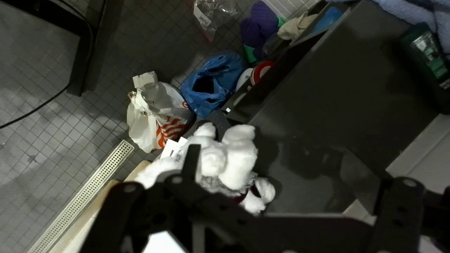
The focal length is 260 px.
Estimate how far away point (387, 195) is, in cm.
10.1
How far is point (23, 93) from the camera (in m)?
1.233
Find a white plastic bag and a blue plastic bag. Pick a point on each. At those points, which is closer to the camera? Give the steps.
White plastic bag: at (158, 112), depth ≈ 101.8 cm
Blue plastic bag: at (208, 85), depth ≈ 113.6 cm
Comparison: 101.8 < 113.6
Closer: white plastic bag
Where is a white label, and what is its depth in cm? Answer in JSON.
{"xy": [205, 21], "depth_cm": 118.2}
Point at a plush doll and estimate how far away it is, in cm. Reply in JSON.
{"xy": [229, 155], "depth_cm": 29.1}
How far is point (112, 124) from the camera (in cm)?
129.0
